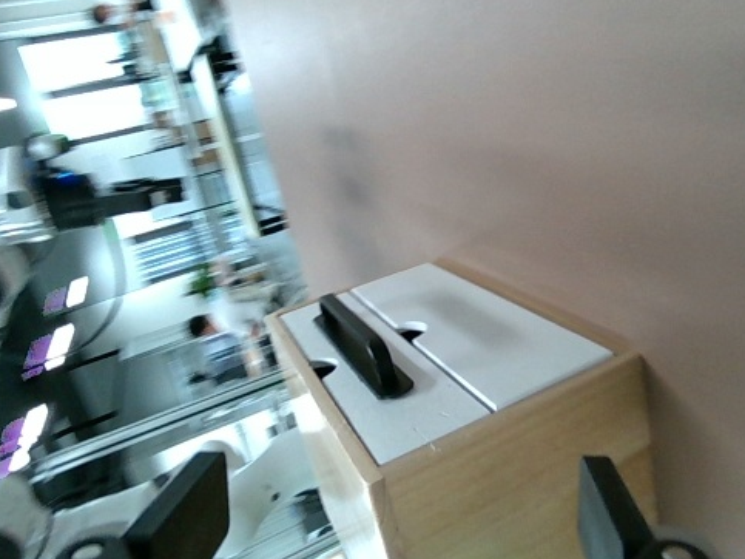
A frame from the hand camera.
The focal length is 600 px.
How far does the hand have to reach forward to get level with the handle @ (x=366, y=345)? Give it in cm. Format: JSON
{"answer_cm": 26.8}
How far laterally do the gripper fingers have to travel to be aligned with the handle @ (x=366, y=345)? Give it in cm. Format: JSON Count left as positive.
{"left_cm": 4.6}
